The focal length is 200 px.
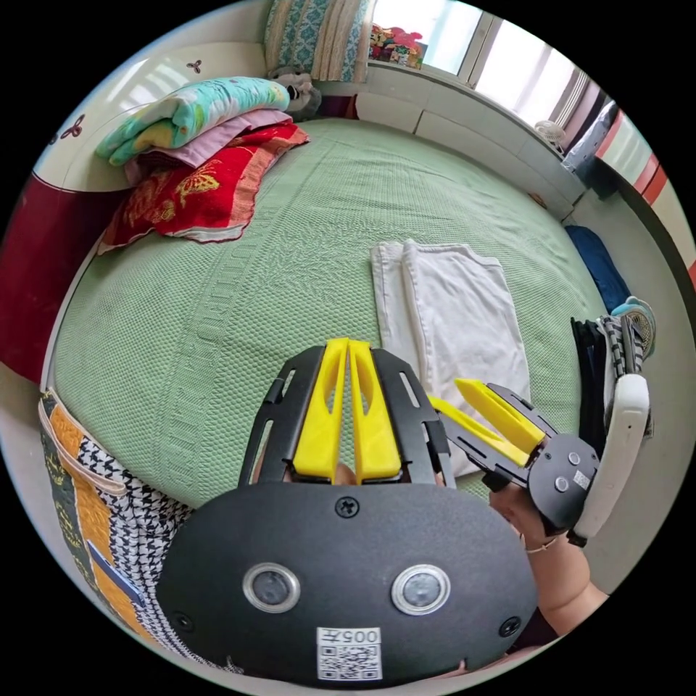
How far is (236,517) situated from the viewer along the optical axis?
1.63 inches

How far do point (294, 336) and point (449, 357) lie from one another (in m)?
0.223

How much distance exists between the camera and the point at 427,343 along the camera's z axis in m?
0.284

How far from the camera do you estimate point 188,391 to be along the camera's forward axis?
0.222 m

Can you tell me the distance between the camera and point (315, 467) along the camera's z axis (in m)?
0.063

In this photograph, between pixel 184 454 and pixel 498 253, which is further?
pixel 498 253

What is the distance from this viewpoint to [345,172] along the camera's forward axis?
0.429 meters

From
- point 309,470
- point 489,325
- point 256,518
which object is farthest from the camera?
point 489,325

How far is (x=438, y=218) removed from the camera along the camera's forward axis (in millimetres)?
394

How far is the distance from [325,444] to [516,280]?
55.0 cm

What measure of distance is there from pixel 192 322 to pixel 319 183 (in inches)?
16.91

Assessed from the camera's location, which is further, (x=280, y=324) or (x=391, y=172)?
(x=391, y=172)

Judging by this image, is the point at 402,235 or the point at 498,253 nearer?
the point at 402,235

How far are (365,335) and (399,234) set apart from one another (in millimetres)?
230

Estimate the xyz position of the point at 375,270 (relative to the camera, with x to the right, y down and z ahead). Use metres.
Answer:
(0.038, -0.133, 0.307)

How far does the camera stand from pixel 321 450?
0.223 feet

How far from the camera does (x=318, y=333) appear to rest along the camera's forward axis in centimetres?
26.7

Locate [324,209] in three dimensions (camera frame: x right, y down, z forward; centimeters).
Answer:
(-5.6, -29.7, 35.6)

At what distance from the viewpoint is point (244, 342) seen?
0.253 metres

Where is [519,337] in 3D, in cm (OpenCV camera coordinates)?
(33.4, -3.3, 32.4)

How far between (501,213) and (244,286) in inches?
34.36

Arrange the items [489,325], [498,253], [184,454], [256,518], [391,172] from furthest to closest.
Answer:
[391,172], [498,253], [489,325], [184,454], [256,518]

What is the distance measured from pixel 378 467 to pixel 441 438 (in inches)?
1.10
